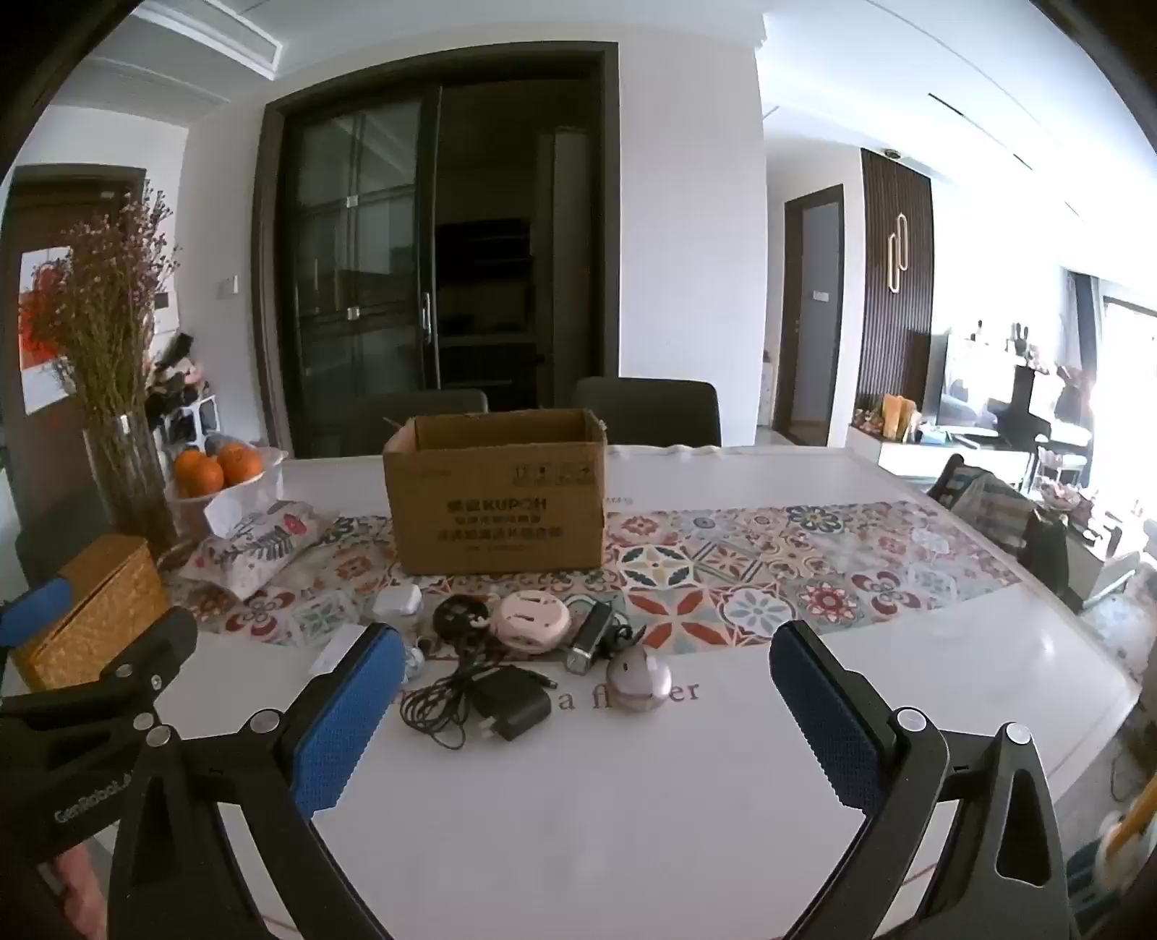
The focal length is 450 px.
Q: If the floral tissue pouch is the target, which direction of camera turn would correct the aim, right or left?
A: left
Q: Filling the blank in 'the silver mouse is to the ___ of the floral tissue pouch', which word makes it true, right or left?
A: right
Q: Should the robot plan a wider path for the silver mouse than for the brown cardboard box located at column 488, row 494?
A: no
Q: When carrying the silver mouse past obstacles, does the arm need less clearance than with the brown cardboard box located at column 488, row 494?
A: yes
